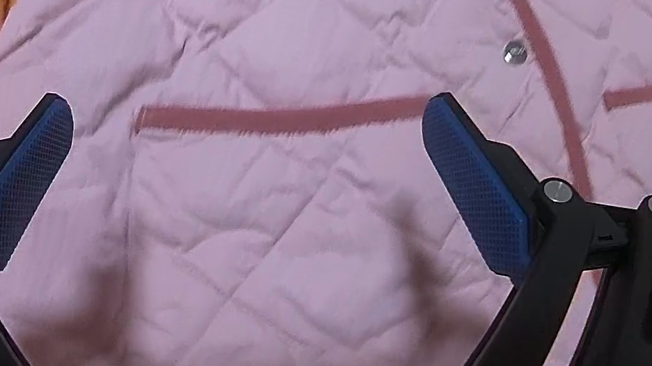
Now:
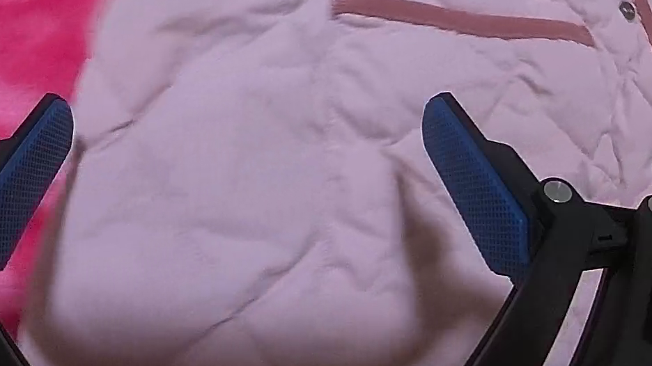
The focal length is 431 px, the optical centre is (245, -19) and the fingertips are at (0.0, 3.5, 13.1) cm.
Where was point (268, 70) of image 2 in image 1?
[67, 191]
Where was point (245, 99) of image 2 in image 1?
[49, 215]
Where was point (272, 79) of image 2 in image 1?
[69, 198]
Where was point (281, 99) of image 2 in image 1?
[77, 216]
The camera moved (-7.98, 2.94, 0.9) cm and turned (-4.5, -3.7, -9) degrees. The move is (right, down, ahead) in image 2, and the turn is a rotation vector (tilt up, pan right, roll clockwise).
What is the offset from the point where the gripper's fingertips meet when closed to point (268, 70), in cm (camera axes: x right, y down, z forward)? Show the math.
Match in image 1: (67, 191)
Lens distortion: too large to triangulate
Depth ≈ 14.5 cm
Right of the camera = (x − centre x) × depth / focal length = (268 − 245) × 14.5 / 431 = 0.8 cm
Down from the camera = (y − centre y) × depth / focal length = (70 − (-19)) × 14.5 / 431 = 3.0 cm
From the fingertips = (right, down, depth) − fingertips = (0.8, 3.0, 14.5) − (0.0, 3.5, 13.1) = (0.8, -0.5, 1.4) cm
If I closed now, would that point be between the fingertips? no
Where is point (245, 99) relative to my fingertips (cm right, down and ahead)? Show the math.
Match in image 1: (49, 215)
Lens distortion: too large to triangulate
Depth ≈ 13.6 cm
Right of the camera = (x − centre x) × depth / focal length = (245 − 245) × 13.6 / 431 = 0.0 cm
Down from the camera = (y − centre y) × depth / focal length = (99 − (-19)) × 13.6 / 431 = 3.7 cm
From the fingertips = (right, down, depth) − fingertips = (0.0, 3.7, 13.6) − (0.0, 3.5, 13.1) = (0.0, 0.2, 0.5) cm
If I closed now, would that point be between the fingertips? yes
